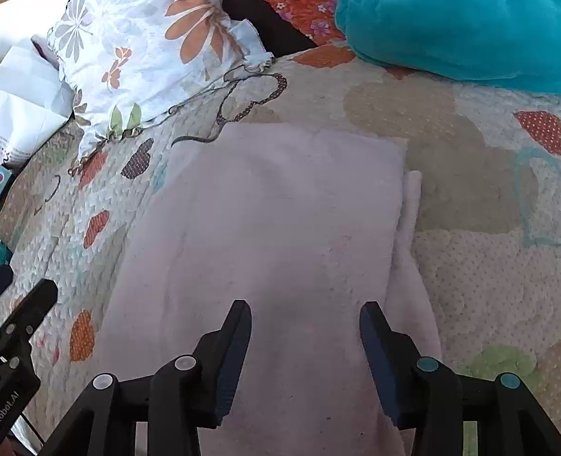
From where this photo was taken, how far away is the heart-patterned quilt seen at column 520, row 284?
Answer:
about 13.0 centimetres
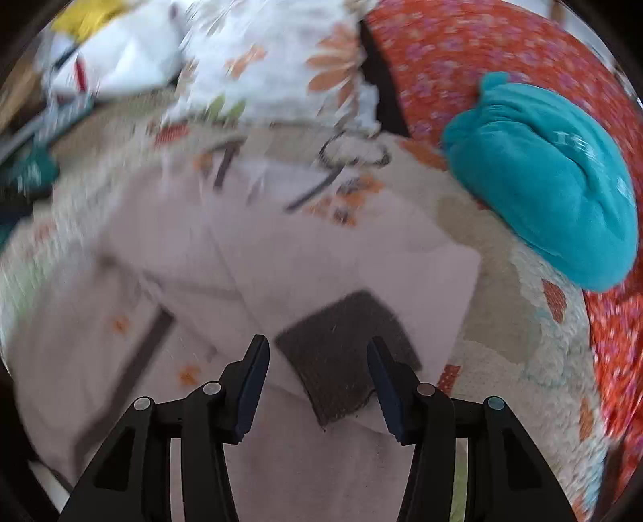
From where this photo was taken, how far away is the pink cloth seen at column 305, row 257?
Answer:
about 20.1 centimetres
